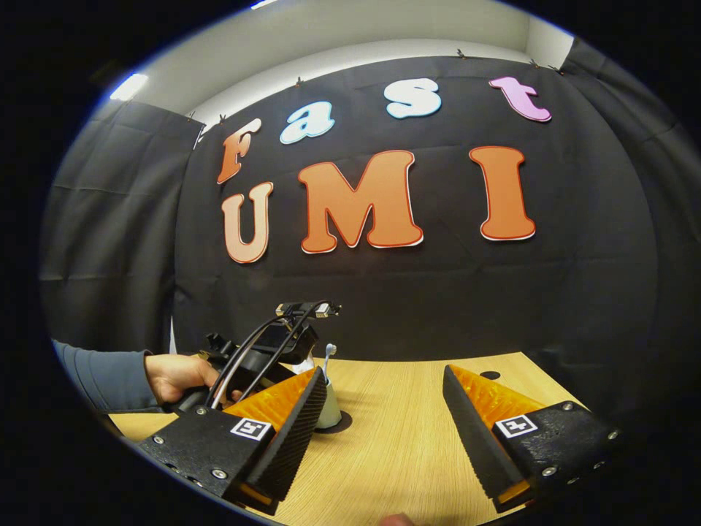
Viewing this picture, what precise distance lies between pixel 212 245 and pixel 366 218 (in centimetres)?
71.8

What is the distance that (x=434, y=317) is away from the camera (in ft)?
1.811

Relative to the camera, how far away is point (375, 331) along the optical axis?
24.25 inches

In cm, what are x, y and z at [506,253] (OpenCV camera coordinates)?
(37.6, -2.8, 47.4)

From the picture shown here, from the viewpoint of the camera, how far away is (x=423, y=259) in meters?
0.559

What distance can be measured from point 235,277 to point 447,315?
2.515 ft

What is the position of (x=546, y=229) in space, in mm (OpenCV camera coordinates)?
(484, -102, 424)

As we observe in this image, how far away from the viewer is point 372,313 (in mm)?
620

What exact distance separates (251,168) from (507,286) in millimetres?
1004

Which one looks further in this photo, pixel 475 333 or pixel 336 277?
pixel 336 277

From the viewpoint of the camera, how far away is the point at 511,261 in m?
0.469

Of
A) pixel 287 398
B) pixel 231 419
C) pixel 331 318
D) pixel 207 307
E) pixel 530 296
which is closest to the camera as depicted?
pixel 231 419

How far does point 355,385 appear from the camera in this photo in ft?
1.519

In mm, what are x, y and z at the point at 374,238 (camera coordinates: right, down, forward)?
(63, -73, 603)

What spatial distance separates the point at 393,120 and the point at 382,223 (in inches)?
15.15

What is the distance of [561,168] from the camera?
1.261ft

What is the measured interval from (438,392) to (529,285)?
368 millimetres

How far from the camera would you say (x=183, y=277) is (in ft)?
3.186

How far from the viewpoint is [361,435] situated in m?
0.270

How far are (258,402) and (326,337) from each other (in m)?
0.616

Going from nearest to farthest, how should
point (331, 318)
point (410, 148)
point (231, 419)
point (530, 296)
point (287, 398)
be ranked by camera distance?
point (231, 419), point (287, 398), point (530, 296), point (410, 148), point (331, 318)

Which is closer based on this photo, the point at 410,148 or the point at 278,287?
the point at 410,148

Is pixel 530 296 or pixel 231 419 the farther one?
pixel 530 296
